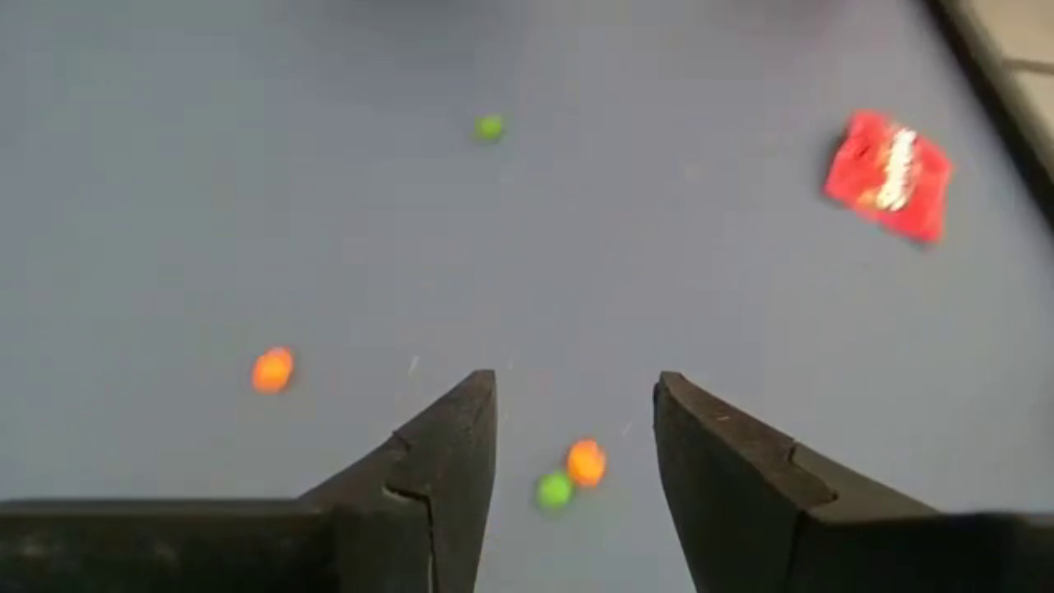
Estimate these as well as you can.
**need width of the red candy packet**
About 0.074 m across.

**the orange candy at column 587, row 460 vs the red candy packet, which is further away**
The more distant is the red candy packet.

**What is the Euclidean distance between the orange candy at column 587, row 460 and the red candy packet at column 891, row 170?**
It comes to 0.274 m.

